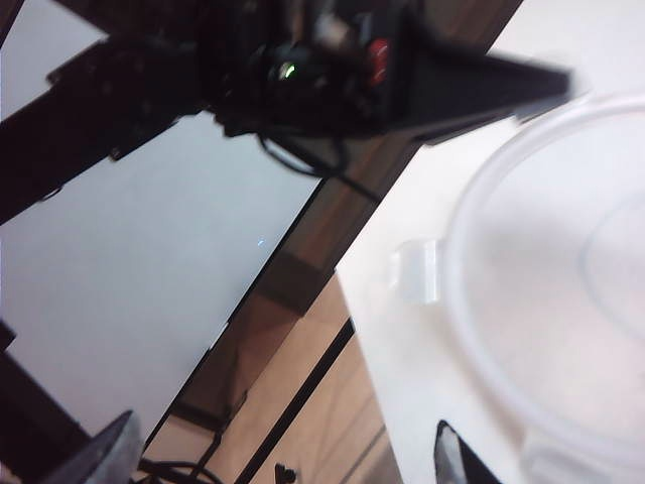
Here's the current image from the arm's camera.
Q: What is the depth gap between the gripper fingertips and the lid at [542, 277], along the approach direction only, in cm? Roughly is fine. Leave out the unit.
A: 19
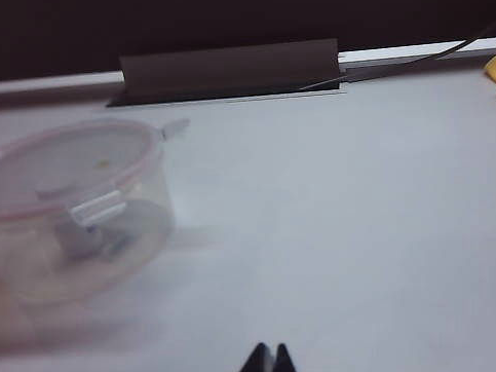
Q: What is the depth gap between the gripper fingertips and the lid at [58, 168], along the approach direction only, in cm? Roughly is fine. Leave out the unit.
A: 28
